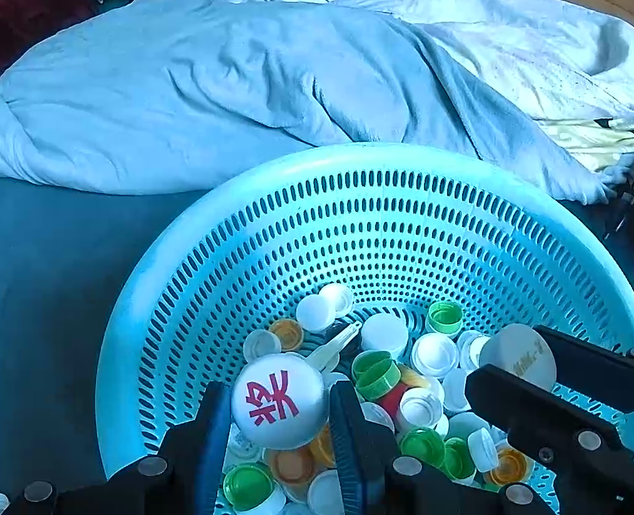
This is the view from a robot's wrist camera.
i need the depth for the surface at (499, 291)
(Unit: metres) 0.317 metres
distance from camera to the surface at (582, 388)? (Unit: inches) 4.3 inches
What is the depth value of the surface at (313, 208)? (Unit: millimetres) 323 millimetres
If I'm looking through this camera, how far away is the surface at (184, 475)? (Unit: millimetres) 70 millimetres
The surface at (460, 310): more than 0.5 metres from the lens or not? Nope
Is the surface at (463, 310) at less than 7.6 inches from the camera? Nope
